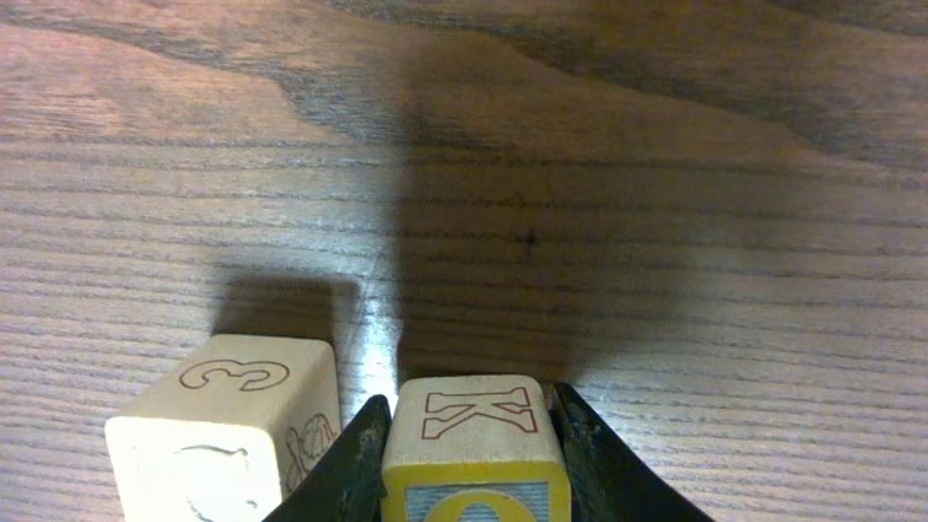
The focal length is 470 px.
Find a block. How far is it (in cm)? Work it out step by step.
Pixel: (474, 469)
Edge pixels: (386, 448), (558, 448)
Apparent span = 558 - 386 = 172 px
True span: about 2.8 cm
Depth = focal length * true span / apparent span = 470 * 2.8 / 172 = 7.7 cm
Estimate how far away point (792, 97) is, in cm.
8.1
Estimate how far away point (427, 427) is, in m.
0.08
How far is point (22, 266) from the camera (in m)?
0.10
